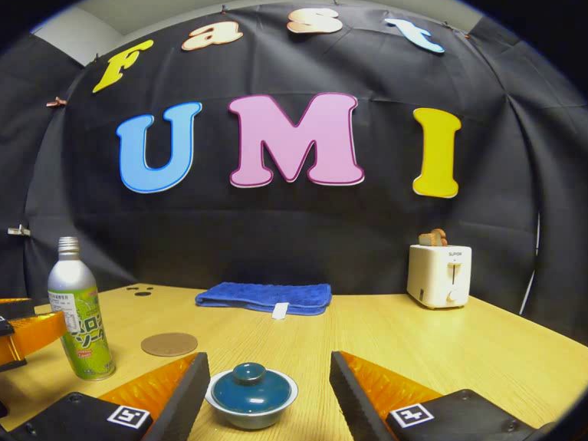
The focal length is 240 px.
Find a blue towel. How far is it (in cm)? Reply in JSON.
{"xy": [253, 296], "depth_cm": 65.3}
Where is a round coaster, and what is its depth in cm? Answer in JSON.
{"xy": [167, 344], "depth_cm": 35.8}
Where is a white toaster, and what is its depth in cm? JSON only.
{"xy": [440, 264], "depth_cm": 46.7}
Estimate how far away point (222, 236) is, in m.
0.73
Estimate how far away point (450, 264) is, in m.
0.45
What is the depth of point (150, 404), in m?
0.08
